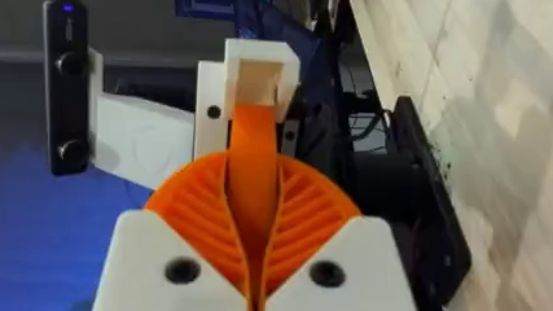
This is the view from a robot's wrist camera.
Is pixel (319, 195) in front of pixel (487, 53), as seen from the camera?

yep

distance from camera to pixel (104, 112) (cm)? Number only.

30.9

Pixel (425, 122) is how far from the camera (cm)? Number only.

43.1

